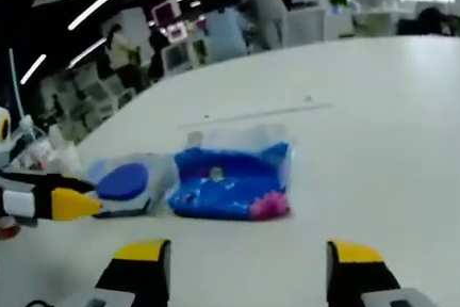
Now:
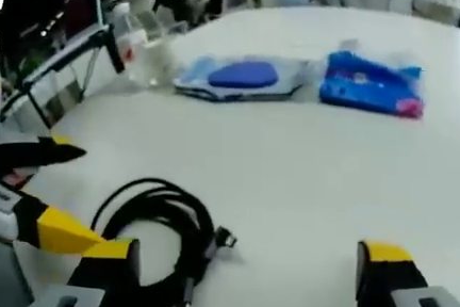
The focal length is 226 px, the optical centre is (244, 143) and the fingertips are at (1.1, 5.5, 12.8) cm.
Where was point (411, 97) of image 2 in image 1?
[275, 189]
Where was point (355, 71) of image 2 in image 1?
[211, 167]
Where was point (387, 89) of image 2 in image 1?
[247, 183]
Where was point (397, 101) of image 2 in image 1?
[255, 201]
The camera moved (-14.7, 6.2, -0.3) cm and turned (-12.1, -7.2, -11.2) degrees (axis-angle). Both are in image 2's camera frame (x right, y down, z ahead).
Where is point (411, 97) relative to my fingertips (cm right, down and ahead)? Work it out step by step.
Same point in image 1: (275, 189)
Lens distortion: too large to triangulate
Estimated depth ≈ 21.0 cm
Right of the camera ≈ 19.8 cm
Down from the camera ≈ -5.5 cm
From the fingertips = (right, down, depth) − fingertips = (19.8, -5.5, 21.0) − (1.1, 5.5, 12.8) = (18.7, -11.0, 8.2) cm
Is that point where the fingertips would close? no
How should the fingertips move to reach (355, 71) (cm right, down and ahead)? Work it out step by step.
Same point in image 1: (211, 167)
Lens distortion: too large to triangulate
Estimated depth ≈ 25.5 cm
Right of the camera ≈ 14.2 cm
Down from the camera ≈ -9.2 cm
From the fingertips = (right, down, depth) − fingertips = (14.2, -9.2, 25.5) − (1.1, 5.5, 12.8) = (13.1, -14.7, 12.7) cm
Is that point where the fingertips would close? no
